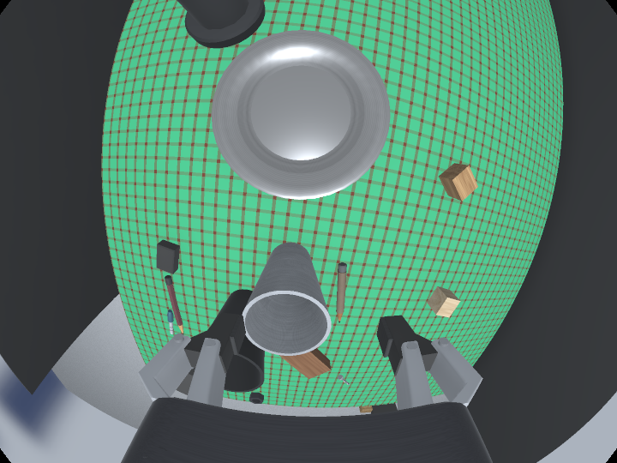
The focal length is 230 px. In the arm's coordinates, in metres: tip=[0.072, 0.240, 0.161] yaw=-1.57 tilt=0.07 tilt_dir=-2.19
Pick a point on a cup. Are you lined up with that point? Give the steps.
Cup: at (287, 313)
Spot straight below the gripper: (304, 222)
Gap right in the image ~ -0.018 m
Gap up in the image ~ -0.075 m
Image right, in the arm's axes = (cos(yaw), sin(yaw)) = (cos(-1.57), sin(-1.57)) = (0.001, -1.000)
Image up, in the arm's axes = (-sin(yaw), cos(yaw)) = (1.000, 0.001)
Move = gap right * image right + gap up * image up = -0.018 * (0.001, -1.000) + (-0.075) * (1.000, 0.001) = (-0.075, 0.018) m
New position = tip + move = (0.072, 0.240) + (-0.075, 0.018) = (-0.003, 0.258) m
Length of the move = sqrt((-0.075)**2 + 0.018**2) = 0.077 m
Lined up (within 0.02 m)? 0.077 >= 0.02, so no
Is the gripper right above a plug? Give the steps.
Plug: at (170, 320)
Spot straight below the gripper: (304, 222)
Gap right in the image ~ -0.202 m
Gap up in the image ~ -0.148 m
Image right, in the arm's axes = (cos(yaw), sin(yaw)) = (cos(-1.57), sin(-1.57)) = (0.001, -1.000)
Image up, in the arm's axes = (-sin(yaw), cos(yaw)) = (1.000, 0.001)
Move = gap right * image right + gap up * image up = -0.202 * (0.001, -1.000) + (-0.148) * (1.000, 0.001) = (-0.148, 0.202) m
New position = tip + move = (0.072, 0.240) + (-0.148, 0.202) = (-0.076, 0.442) m
Length of the move = sqrt((-0.148)**2 + 0.202**2) = 0.250 m
Lined up (within 0.02 m)? 0.250 >= 0.02, so no
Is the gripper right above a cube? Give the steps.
Cube: at (443, 302)
Spot straight below the gripper: (304, 222)
Gap right in the image ~ 0.190 m
Gap up in the image ~ -0.105 m
Image right, in the arm's axes = (cos(yaw), sin(yaw)) = (cos(-1.57), sin(-1.57)) = (0.001, -1.000)
Image up, in the arm's axes = (-sin(yaw), cos(yaw)) = (1.000, 0.001)
Move = gap right * image right + gap up * image up = 0.190 * (0.001, -1.000) + (-0.105) * (1.000, 0.001) = (-0.105, -0.190) m
New position = tip + move = (0.072, 0.240) + (-0.105, -0.190) = (-0.033, 0.050) m
Length of the move = sqrt((-0.105)**2 + (-0.190)**2) = 0.217 m
Lined up (within 0.02 m)? 0.217 >= 0.02, so no
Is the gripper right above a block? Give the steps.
Block: at (167, 256)
Spot straight below the gripper: (304, 222)
Gap right in the image ~ -0.168 m
Gap up in the image ~ -0.036 m
Image right, in the arm's axes = (cos(yaw), sin(yaw)) = (cos(-1.57), sin(-1.57)) = (0.001, -1.000)
Image up, in the arm's axes = (-sin(yaw), cos(yaw)) = (1.000, 0.001)
Move = gap right * image right + gap up * image up = -0.168 * (0.001, -1.000) + (-0.036) * (1.000, 0.001) = (-0.036, 0.168) m
New position = tip + move = (0.072, 0.240) + (-0.036, 0.168) = (0.036, 0.408) m
Length of the move = sqrt((-0.036)**2 + 0.168**2) = 0.172 m
Lined up (within 0.02 m)? 0.172 >= 0.02, so no
